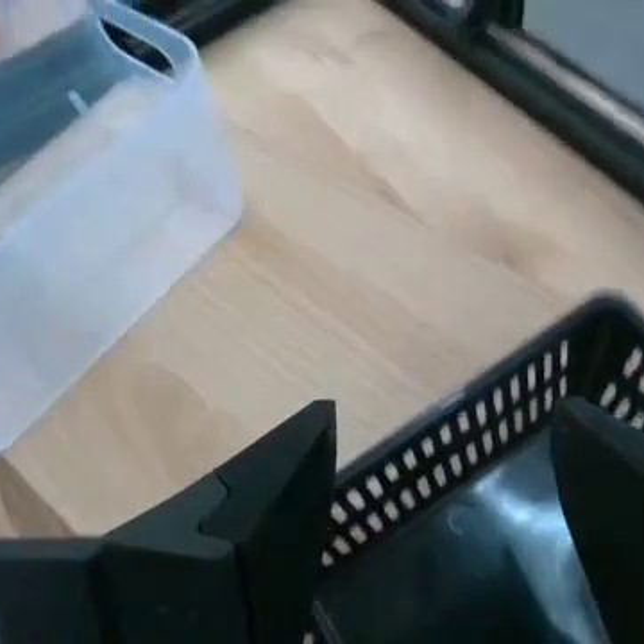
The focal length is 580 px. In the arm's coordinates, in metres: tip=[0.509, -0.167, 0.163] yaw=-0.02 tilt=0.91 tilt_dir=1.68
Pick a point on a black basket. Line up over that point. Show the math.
Black basket: at (601, 358)
Where the gripper would land: (476, 554)
Gap right in the image ≈ 0.052 m
Gap up in the image ≈ 0.058 m
Image right, in the arm's axes = (cos(yaw), sin(yaw)) = (cos(-0.02), sin(-0.02)) = (1.000, -0.020)
Image up, in the arm's axes = (-sin(yaw), cos(yaw)) = (0.020, 1.000)
Move = gap right * image right + gap up * image up = 0.052 * (1.000, -0.020) + 0.058 * (0.020, 1.000) = (0.053, 0.057) m
Goal = tip + move = (0.509, -0.167) + (0.053, 0.057) = (0.562, -0.110) m
Distance to move = sqrt(0.053^2 + 0.057^2) = 0.078 m
Lined up to begin with (within 0.02 m)? 0.078 >= 0.02, so no
